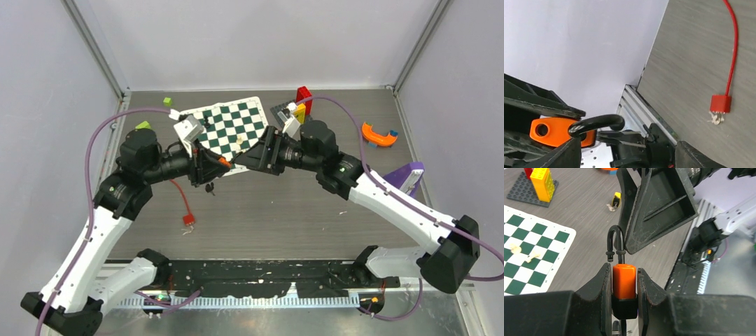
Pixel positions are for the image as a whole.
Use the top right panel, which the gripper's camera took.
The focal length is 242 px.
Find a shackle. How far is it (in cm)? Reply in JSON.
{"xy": [596, 124], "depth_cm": 16.2}
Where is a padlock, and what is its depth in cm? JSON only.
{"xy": [555, 132], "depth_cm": 16.5}
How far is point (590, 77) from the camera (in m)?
0.742
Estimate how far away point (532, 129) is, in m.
0.165
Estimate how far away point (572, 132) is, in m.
0.162
